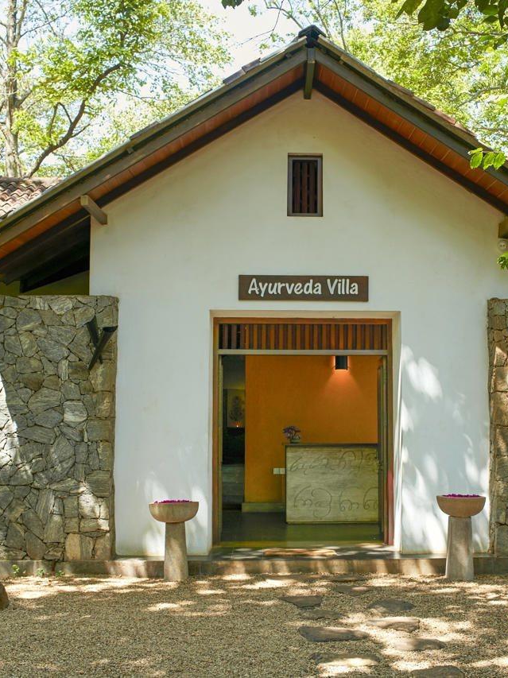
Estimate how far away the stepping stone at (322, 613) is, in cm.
698.8
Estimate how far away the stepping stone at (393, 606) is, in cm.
727.7
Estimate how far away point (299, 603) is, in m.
7.441
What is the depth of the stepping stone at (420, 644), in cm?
613.3
